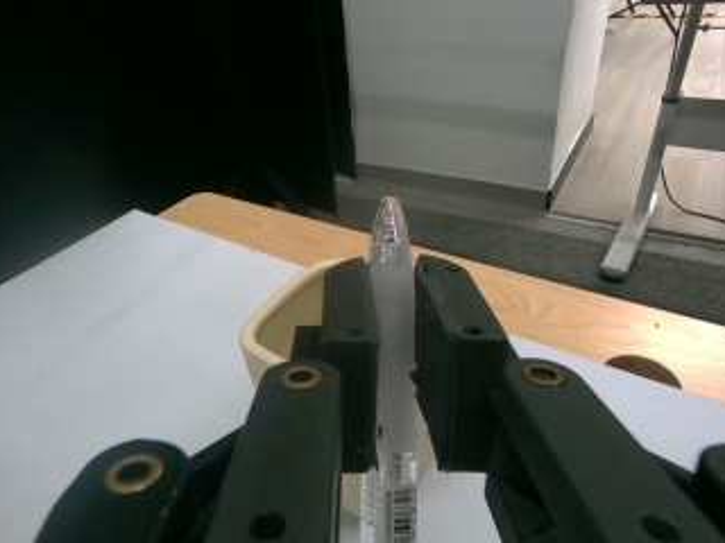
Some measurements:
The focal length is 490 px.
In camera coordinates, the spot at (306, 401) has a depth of 6.5 cm.
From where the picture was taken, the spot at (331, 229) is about 54.5 cm away.
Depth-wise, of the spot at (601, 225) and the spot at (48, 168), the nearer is the spot at (48, 168).
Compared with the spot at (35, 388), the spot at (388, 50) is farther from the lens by 131.0 cm.
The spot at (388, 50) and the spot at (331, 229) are 133.7 cm apart.
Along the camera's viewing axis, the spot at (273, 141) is 148.1 cm out.
